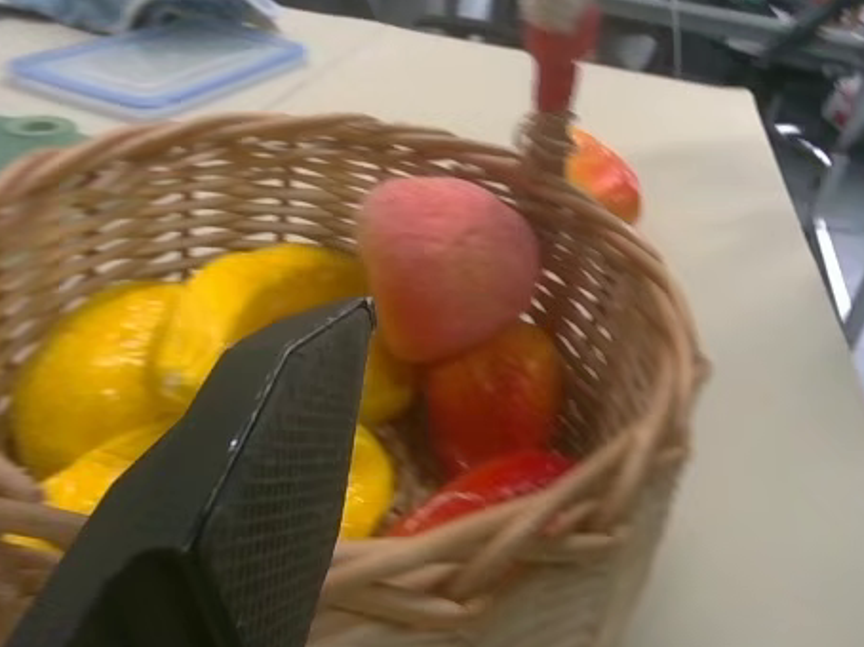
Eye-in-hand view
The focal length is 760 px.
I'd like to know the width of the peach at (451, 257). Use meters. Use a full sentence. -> The physical width of the peach at (451, 257) comes out to 0.058 m.
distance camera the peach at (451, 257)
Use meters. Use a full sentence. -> The camera sees the peach at (451, 257) at a depth of 0.240 m.
